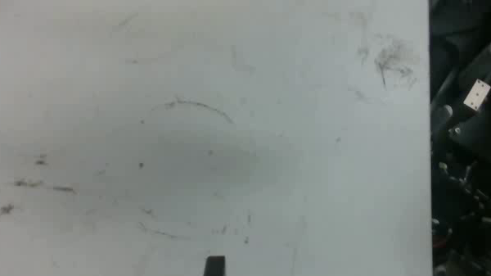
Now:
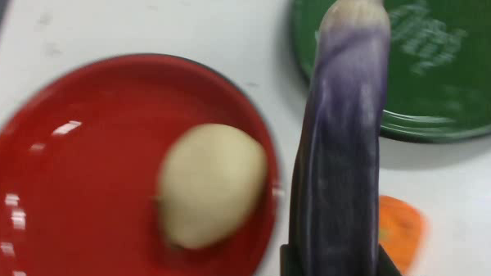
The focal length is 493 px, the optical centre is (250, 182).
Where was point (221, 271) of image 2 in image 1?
out of view
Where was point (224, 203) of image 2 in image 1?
out of view
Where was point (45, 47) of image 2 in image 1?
out of view
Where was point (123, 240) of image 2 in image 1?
out of view
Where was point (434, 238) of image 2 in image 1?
out of view
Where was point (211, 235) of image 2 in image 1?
out of view
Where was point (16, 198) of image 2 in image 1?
out of view
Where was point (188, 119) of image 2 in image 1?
out of view
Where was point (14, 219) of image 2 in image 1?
out of view
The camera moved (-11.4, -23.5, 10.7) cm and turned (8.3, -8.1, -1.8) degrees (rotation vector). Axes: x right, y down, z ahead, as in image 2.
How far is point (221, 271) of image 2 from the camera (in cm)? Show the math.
Match in image 1: out of view, so can't triangulate
Depth by eye: about 36.2 cm
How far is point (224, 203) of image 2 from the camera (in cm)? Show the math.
Match in image 1: out of view, so can't triangulate
Depth by eye: about 33.4 cm
